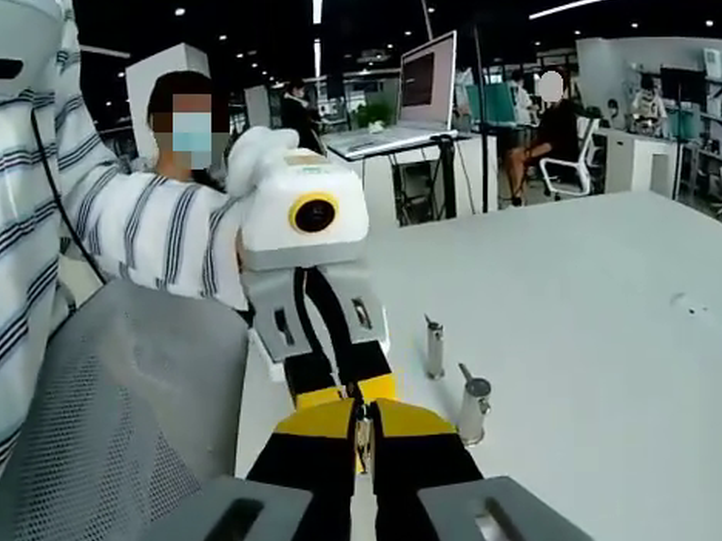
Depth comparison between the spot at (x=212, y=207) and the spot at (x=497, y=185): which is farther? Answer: spot at (x=497, y=185)
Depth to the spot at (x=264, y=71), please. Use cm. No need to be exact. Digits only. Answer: 450
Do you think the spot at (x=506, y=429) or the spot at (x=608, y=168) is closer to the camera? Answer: spot at (x=506, y=429)
